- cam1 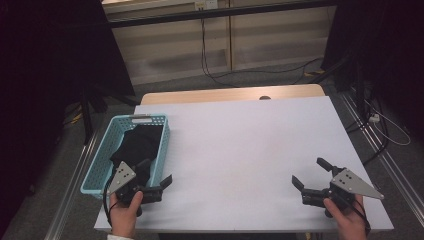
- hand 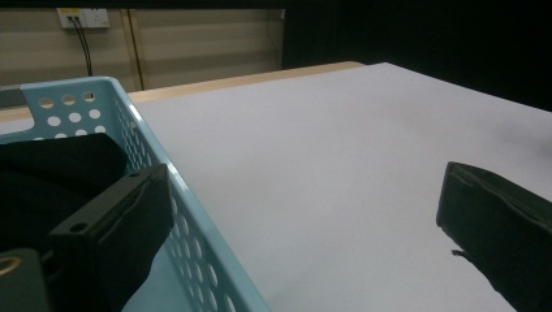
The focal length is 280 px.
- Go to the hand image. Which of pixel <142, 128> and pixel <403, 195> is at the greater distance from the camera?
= pixel <403, 195>
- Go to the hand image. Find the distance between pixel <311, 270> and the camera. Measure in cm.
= 19.6
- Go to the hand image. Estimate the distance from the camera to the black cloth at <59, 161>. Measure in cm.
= 20.3
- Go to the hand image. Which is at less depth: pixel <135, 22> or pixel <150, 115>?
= pixel <150, 115>
